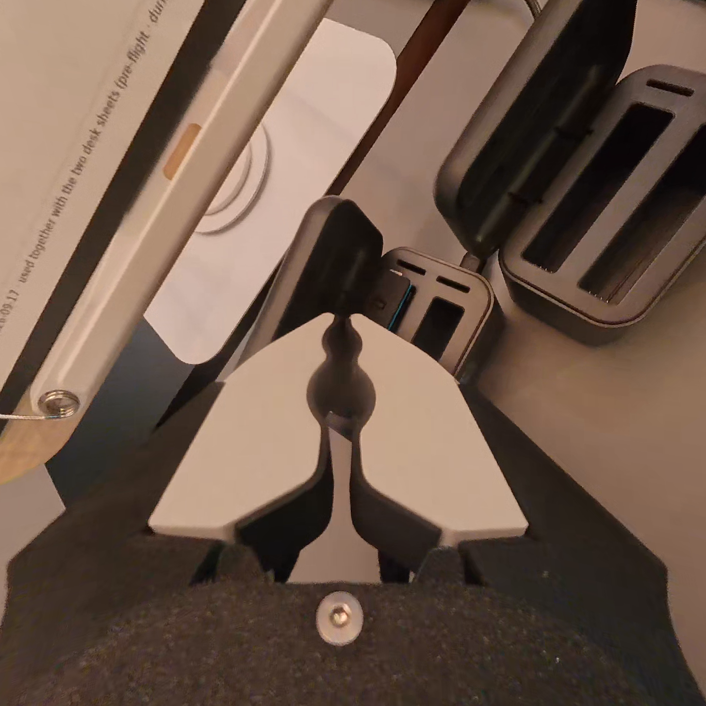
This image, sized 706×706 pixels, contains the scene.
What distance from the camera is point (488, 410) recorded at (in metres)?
0.089

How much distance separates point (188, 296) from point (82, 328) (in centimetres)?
14.0

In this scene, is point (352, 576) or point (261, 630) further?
point (352, 576)

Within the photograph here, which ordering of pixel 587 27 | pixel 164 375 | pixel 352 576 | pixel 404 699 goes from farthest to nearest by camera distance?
pixel 164 375
pixel 352 576
pixel 587 27
pixel 404 699

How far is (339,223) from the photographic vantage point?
4.83 inches

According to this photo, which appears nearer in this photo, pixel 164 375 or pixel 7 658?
pixel 7 658

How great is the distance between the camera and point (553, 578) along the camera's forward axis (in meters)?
0.059

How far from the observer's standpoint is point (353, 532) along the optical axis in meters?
0.197

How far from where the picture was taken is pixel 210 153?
116 mm

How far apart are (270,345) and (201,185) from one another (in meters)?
0.057

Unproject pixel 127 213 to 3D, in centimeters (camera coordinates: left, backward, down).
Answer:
(7.5, -12.8, -4.7)

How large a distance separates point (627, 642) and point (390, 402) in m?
0.053

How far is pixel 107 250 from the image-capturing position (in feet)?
0.421

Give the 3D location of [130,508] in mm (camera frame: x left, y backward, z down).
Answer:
(37, -65, 26)

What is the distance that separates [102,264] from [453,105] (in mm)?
180

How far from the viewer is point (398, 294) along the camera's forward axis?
0.142 meters

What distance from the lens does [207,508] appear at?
65mm

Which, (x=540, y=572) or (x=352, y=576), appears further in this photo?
(x=352, y=576)

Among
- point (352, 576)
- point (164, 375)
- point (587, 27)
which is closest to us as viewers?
point (587, 27)

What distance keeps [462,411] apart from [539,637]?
0.045 m

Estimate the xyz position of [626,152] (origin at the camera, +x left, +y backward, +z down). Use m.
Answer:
(-0.091, -0.132, -0.068)

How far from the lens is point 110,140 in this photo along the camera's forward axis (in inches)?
4.57

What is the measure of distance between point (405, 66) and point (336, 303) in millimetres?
163
